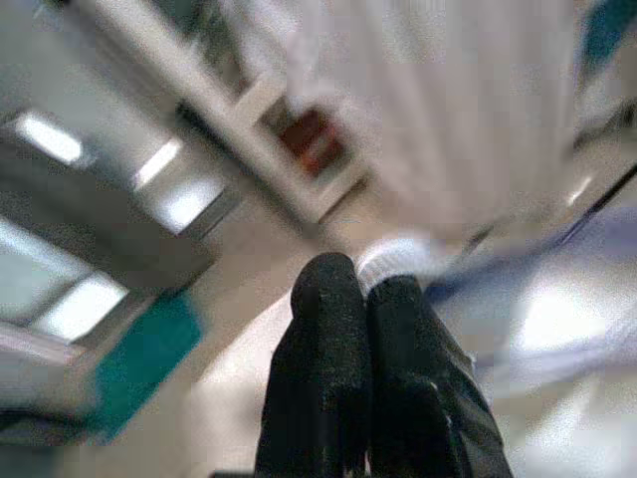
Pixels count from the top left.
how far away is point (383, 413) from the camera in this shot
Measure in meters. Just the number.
0.061
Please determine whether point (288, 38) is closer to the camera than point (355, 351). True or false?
False.
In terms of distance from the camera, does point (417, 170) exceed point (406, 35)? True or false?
True.
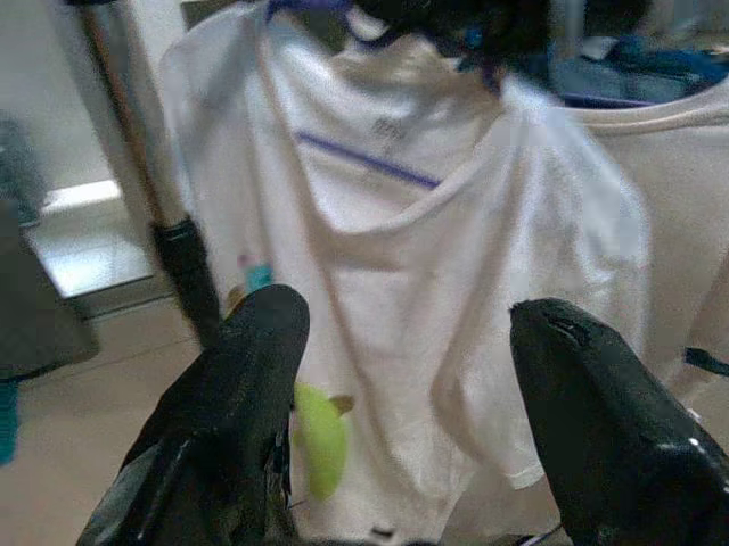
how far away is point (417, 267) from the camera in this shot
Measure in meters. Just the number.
0.347
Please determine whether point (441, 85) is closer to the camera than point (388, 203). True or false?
True.
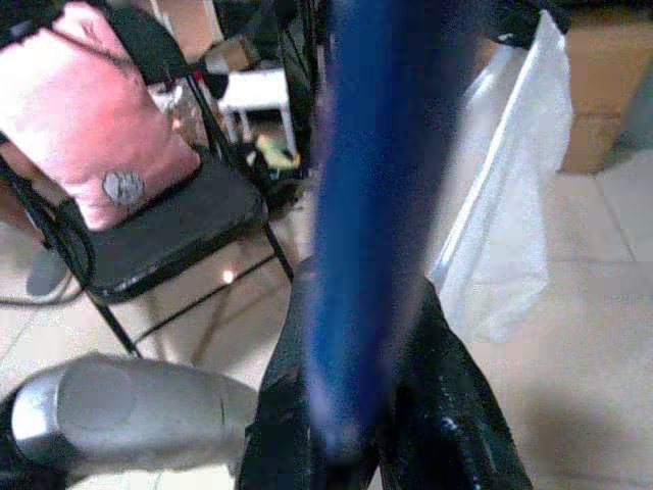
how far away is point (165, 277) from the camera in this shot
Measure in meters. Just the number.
0.785
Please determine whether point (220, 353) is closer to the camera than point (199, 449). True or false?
False.
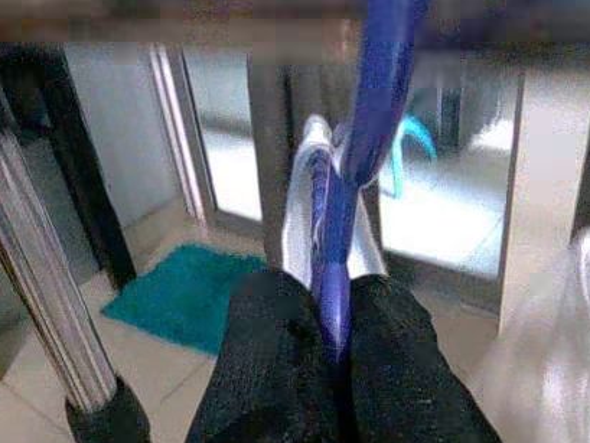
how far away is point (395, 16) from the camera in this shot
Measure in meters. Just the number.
0.065
